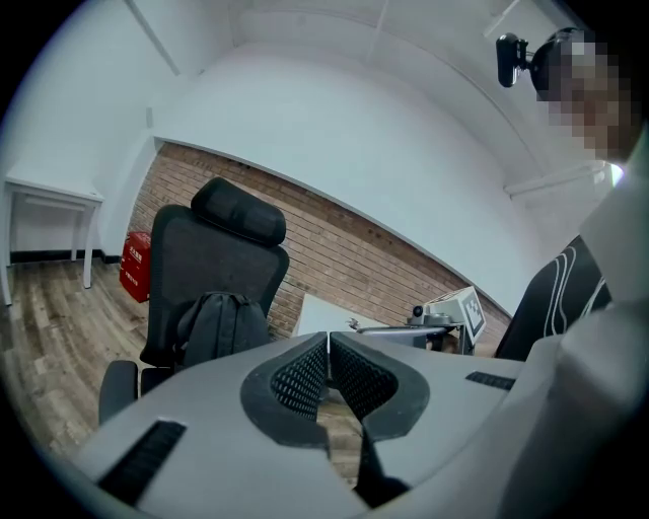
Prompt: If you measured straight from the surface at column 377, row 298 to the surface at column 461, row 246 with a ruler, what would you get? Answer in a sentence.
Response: The Euclidean distance from the surface at column 377, row 298 to the surface at column 461, row 246 measures 0.889 m.

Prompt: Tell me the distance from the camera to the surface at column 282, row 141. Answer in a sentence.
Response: The surface at column 282, row 141 sits 0.911 m from the camera.

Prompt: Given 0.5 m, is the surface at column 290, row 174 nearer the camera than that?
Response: no

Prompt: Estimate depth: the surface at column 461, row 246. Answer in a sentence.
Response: As far as I can tell, the surface at column 461, row 246 is 1.070 m from the camera.

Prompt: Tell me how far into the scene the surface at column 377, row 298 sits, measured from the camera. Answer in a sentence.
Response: The surface at column 377, row 298 sits 1.128 m from the camera.

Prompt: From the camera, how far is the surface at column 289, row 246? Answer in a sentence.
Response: The z-distance from the camera to the surface at column 289, row 246 is 1.060 m.

